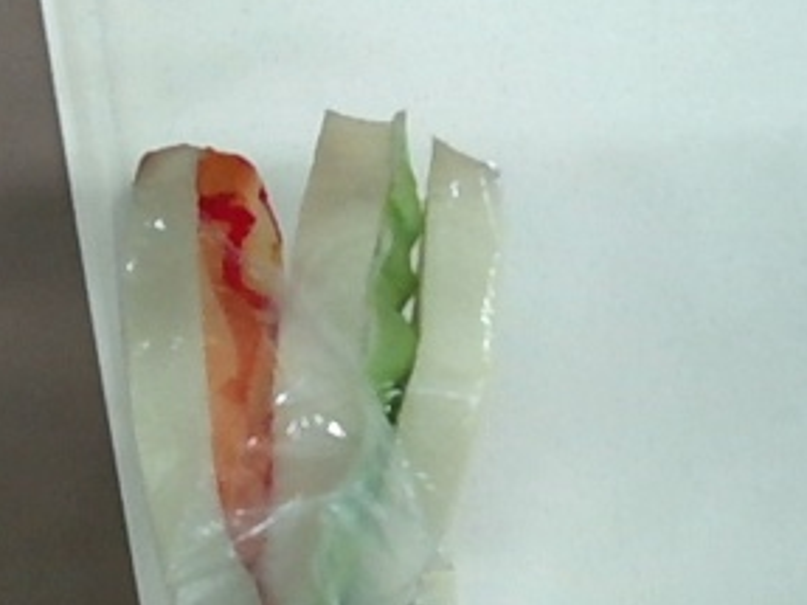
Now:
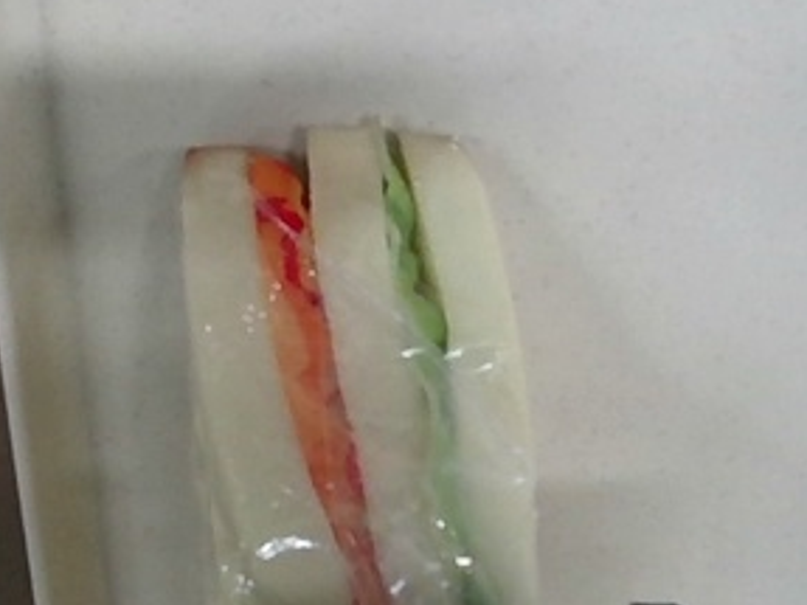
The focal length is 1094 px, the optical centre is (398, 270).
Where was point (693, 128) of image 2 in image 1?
[538, 24]
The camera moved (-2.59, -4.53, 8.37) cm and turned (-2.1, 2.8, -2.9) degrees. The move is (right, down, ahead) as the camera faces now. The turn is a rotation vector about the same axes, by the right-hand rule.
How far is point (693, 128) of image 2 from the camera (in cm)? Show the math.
In image 1: (538, 24)
Lens distortion: small
Without the rotation = (538, 24) rotated by (2.1, -2.8, 2.9) degrees = (498, -11)
Parallax in x = 498 - 693 = -195 px
Pixels from centre = 498 - 398 = 100 px
Depth = (focal length × move right - pixels from centre × move ahead) / parallax = (1094 × (-2.59) - 100 × 8.37) / (-195) = (-2833.46 - 837) / (-195) = -3670.46 / (-195) = 18.8 cm
